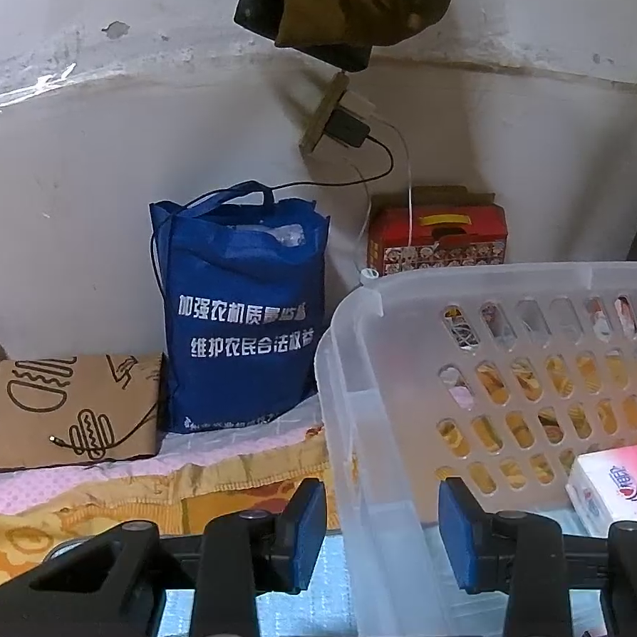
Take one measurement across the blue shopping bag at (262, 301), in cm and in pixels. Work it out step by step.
Real size ≈ 24.4 cm
Edge pixels: (164, 311), (323, 296)
Apparent size = √((323 - 164)² + (311 - 296)²) = 160 px
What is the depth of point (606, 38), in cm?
89.1
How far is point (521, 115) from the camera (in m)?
0.923
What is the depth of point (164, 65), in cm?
65.3
